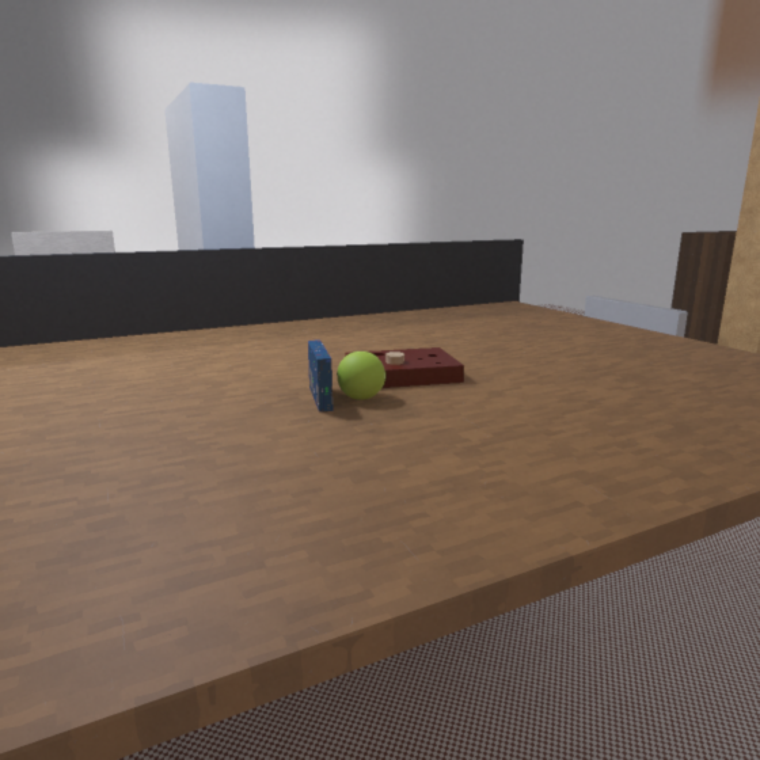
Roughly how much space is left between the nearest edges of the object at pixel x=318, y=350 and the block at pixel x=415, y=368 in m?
approximately 0.050m
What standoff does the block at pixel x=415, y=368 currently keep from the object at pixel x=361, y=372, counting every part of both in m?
approximately 0.007m
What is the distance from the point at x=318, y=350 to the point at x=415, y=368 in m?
approximately 0.160m
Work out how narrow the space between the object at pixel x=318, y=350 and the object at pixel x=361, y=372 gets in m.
approximately 0.013m
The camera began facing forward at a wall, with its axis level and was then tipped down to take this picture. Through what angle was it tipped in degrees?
approximately 17 degrees
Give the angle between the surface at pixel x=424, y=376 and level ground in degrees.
approximately 90 degrees
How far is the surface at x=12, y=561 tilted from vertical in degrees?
approximately 90 degrees
